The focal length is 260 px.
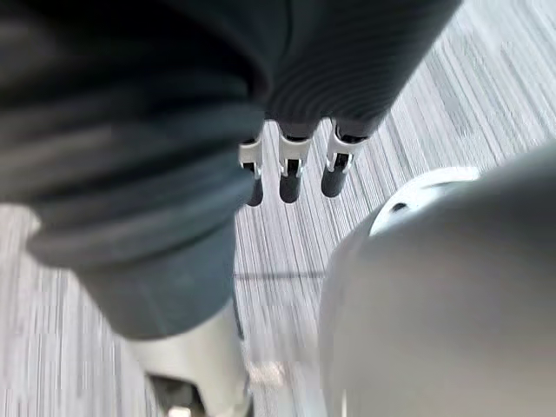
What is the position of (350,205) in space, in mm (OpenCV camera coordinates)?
(170, -31, 565)

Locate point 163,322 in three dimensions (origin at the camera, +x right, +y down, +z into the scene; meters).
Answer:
(-0.026, 0.025, 0.063)

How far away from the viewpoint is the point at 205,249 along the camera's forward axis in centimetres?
6.3

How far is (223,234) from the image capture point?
66mm

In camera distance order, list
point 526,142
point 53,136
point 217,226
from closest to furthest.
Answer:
point 53,136 → point 217,226 → point 526,142

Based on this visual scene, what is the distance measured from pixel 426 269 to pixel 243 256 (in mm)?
570

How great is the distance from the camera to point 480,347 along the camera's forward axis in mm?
69

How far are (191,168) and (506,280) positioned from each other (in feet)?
0.265

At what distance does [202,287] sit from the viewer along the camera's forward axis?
6.5 centimetres

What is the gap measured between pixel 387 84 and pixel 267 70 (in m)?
0.041

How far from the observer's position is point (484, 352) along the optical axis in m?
0.068

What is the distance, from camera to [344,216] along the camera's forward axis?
0.566 m

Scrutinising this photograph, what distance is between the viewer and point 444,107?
1.742 feet

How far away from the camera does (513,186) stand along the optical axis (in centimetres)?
7.0

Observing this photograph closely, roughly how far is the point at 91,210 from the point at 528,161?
107mm

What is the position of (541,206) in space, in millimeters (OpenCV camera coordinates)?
(64, -3, 62)

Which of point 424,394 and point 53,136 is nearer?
point 53,136

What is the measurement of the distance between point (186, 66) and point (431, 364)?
0.333 ft

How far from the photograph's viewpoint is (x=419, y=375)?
0.276ft

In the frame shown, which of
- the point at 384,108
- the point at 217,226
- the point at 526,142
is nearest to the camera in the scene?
the point at 217,226

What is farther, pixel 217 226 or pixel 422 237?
pixel 422 237

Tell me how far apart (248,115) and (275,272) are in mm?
562

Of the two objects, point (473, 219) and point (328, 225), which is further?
point (328, 225)
